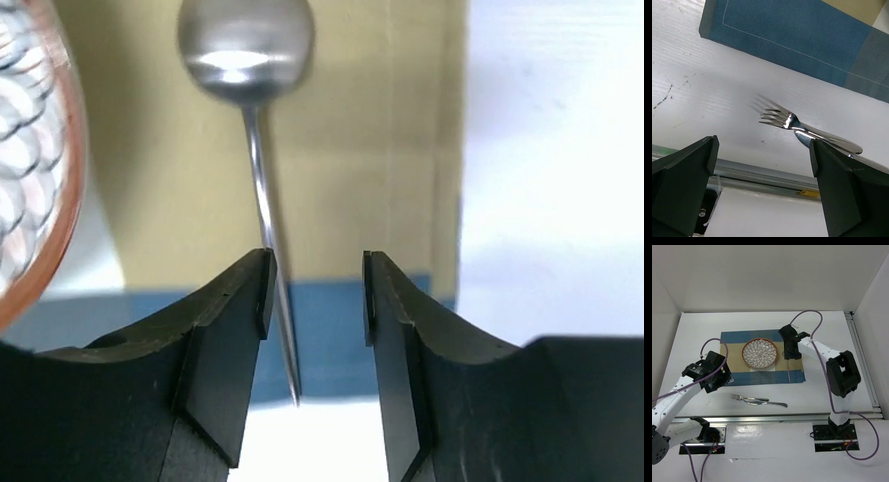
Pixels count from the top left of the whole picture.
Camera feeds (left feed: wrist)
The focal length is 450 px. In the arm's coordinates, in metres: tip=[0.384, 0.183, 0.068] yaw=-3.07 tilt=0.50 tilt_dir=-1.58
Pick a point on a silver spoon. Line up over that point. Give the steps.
Silver spoon: at (245, 29)
Going straight down, the gripper lands at: (316, 204)
Gap right in the image ≈ -0.025 m
Gap up in the image ≈ 0.072 m
Image right, in the arm's axes = (cos(yaw), sin(yaw)) = (cos(-3.07), sin(-3.07)) = (-0.997, -0.072)
Image up, in the arm's axes = (-sin(yaw), cos(yaw)) = (0.072, -0.997)
Move = gap right × image right + gap up × image up = -0.025 × (-0.997, -0.072) + 0.072 × (0.072, -0.997) = (0.030, -0.070) m
Target = tip + move = (0.384, 0.183) + (0.030, -0.070) = (0.414, 0.113) m
Distance to move = √(0.030² + (-0.070)²) = 0.076 m
Already lined up (within 0.02 m)? 0.076 ≥ 0.02, so no
